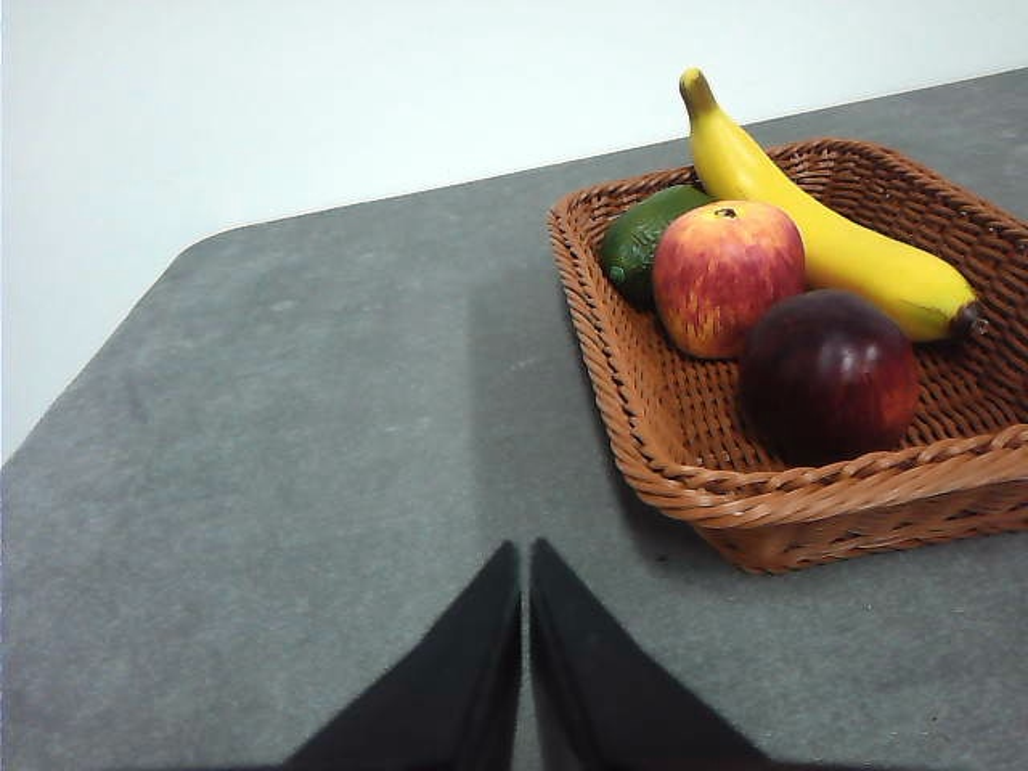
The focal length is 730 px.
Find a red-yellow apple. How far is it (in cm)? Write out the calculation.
Position in the image: (730, 256)
Edges: (728, 201), (728, 357)
Span in pixels = 357 - 201 = 156 px
True span ≈ 7.1 cm
Distance = focal length * true span / span in pixels = 730 * 7.1 / 156 = 33.2 cm
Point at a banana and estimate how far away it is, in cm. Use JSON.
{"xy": [919, 289], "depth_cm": 30.8}
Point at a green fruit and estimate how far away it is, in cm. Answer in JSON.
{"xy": [633, 233], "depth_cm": 38.3}
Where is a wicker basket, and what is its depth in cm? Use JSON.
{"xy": [951, 482], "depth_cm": 20.1}
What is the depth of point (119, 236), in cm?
70.0
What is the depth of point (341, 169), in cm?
69.1
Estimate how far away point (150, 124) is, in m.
0.652
